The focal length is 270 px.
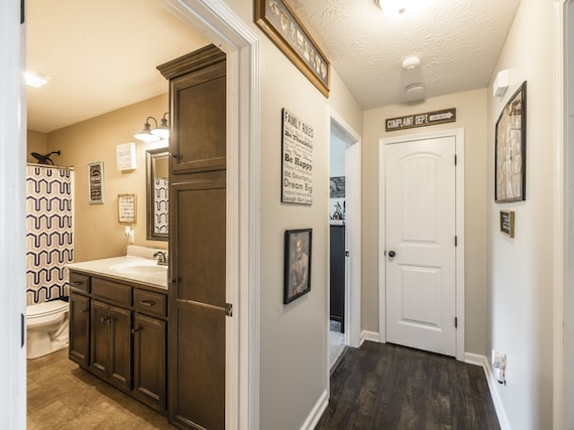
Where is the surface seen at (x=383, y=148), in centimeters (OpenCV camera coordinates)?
(102, -70, 292)

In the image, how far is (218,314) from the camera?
4.87ft

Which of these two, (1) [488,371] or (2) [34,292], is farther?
(2) [34,292]

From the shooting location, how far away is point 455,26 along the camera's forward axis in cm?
166

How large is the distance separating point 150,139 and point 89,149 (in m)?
1.25

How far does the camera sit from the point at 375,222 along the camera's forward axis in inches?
117

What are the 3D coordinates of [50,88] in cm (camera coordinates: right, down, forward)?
(-209, -113, 239)

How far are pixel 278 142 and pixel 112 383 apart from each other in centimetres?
219

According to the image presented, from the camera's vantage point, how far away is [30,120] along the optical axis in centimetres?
320

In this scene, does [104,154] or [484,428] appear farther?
[104,154]

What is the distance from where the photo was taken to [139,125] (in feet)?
8.96

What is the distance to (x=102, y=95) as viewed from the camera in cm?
254

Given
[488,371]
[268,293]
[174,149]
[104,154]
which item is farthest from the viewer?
[104,154]

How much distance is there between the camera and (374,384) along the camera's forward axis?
87.5 inches

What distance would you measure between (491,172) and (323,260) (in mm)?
1550

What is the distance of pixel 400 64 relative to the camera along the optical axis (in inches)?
82.1

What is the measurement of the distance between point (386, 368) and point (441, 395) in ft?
1.50

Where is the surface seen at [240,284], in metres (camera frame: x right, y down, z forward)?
(-0.20, 0.31, 1.20)

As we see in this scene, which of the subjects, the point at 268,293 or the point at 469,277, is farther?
the point at 469,277

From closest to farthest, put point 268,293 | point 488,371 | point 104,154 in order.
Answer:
point 268,293, point 488,371, point 104,154

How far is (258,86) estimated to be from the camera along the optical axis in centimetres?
122

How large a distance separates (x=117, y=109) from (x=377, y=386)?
3634mm

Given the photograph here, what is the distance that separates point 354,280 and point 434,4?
2.31 m
